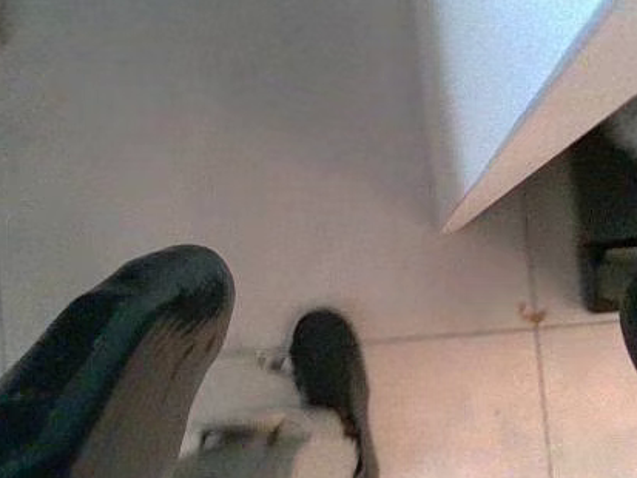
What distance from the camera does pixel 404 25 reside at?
61.3 cm

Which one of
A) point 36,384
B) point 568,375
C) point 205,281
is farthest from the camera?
point 568,375

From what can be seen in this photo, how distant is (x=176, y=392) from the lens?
0.086m

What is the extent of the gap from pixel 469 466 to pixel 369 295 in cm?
20.5

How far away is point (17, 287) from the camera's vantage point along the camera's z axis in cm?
69.3

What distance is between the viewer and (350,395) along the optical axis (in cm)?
58.7

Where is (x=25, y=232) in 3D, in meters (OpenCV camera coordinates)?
(-0.313, -0.007, 0.689)

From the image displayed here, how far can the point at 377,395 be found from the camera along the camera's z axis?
0.641m

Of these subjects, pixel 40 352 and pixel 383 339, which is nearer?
pixel 40 352

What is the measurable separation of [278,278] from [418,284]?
14.5 centimetres

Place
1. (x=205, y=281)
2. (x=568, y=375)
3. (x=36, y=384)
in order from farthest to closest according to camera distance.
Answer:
(x=568, y=375) > (x=205, y=281) > (x=36, y=384)

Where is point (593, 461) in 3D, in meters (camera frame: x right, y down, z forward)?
(0.277, 0.225, 0.605)

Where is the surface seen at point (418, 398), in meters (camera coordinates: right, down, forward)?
(0.104, 0.165, 0.634)

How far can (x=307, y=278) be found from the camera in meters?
0.645

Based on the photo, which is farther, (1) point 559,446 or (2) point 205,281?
(1) point 559,446

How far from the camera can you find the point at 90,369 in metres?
0.065

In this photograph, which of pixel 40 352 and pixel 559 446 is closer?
pixel 40 352

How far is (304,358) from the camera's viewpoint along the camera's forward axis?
61.5 centimetres

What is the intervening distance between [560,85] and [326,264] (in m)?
0.484

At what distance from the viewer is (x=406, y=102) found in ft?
2.022

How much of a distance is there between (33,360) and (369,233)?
0.571 m

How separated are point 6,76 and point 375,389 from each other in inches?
20.24
